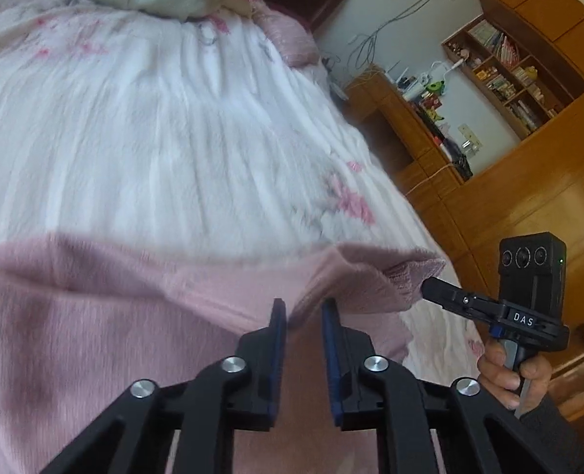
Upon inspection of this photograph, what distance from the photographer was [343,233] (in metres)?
0.462

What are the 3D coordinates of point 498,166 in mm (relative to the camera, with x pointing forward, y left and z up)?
(1463, -1242, 419)

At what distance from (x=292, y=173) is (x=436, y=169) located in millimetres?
1635

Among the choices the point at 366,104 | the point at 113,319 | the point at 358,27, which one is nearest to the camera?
the point at 113,319

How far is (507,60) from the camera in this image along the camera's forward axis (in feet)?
5.360

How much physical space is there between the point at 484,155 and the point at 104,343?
8.310ft

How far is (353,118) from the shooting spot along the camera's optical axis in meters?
2.169

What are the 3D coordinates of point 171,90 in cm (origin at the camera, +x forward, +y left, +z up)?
(33.7, 16.1, 19.1)

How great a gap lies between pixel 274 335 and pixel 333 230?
0.361m

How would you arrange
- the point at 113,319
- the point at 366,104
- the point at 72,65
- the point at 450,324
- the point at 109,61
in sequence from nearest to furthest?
the point at 113,319 < the point at 72,65 < the point at 109,61 < the point at 450,324 < the point at 366,104

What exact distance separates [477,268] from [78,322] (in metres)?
1.866

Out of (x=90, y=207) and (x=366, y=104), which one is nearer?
(x=90, y=207)

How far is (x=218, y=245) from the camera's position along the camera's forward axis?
0.934 ft

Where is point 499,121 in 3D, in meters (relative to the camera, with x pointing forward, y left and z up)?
(1.882, -1.683, 0.933)

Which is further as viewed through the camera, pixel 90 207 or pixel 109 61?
pixel 109 61

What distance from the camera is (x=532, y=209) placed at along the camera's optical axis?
130.8 cm

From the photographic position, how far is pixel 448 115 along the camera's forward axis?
2.213 metres

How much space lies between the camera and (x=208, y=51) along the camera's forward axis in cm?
50.0

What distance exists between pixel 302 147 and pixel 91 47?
38.7 cm

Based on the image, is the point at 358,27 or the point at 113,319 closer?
the point at 113,319

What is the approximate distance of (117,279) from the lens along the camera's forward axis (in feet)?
0.615

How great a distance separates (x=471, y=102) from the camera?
205.1 cm

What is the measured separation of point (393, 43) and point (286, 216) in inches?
88.93
